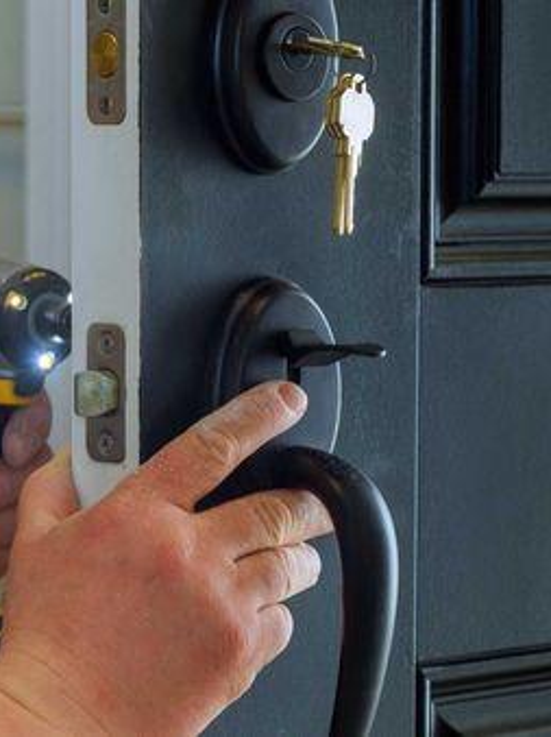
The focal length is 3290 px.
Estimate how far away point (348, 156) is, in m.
1.37
